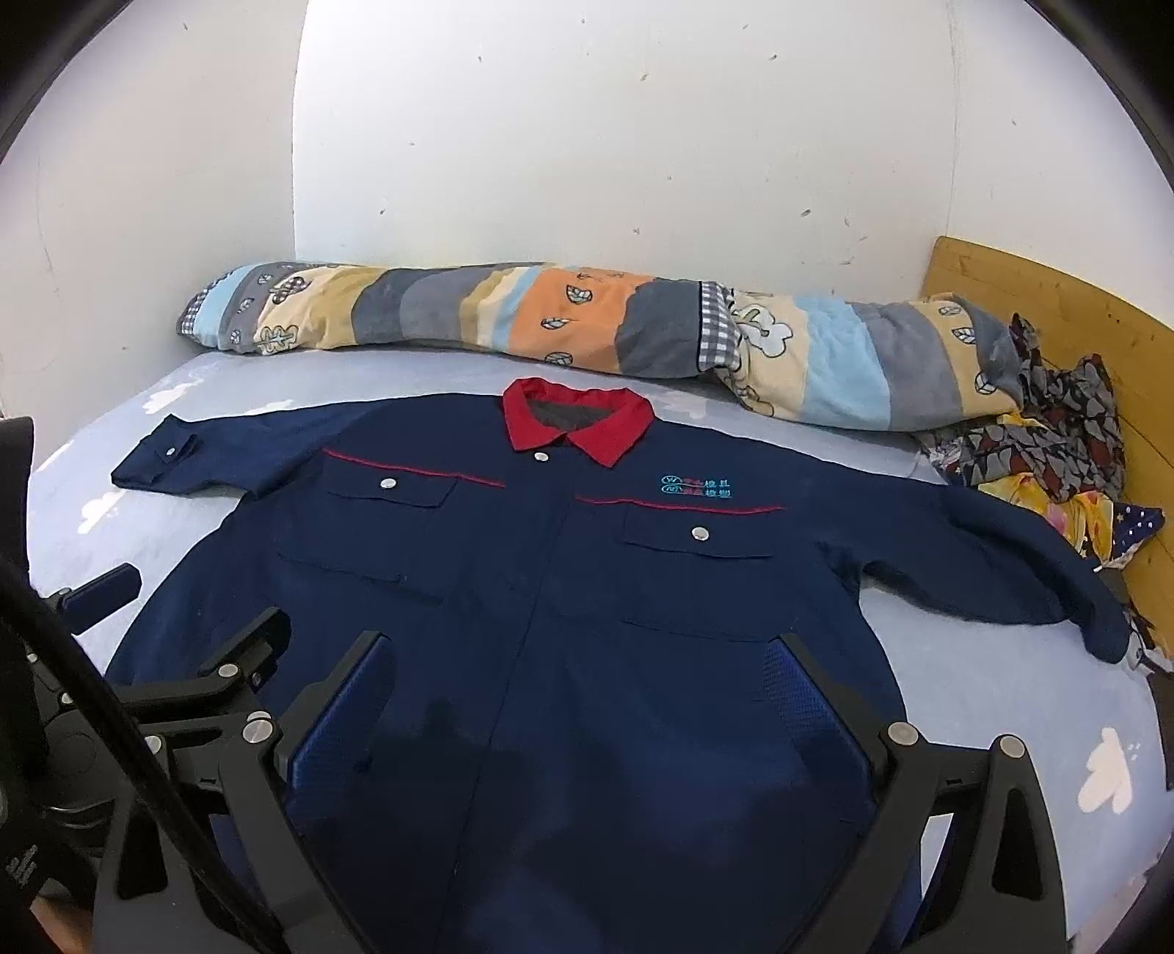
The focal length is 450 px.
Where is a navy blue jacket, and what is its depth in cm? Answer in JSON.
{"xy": [601, 756], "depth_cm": 22.5}
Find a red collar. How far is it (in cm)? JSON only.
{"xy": [609, 439], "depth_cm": 50.3}
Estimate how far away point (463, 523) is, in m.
0.383
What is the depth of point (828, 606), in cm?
30.6
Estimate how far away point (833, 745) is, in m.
0.071
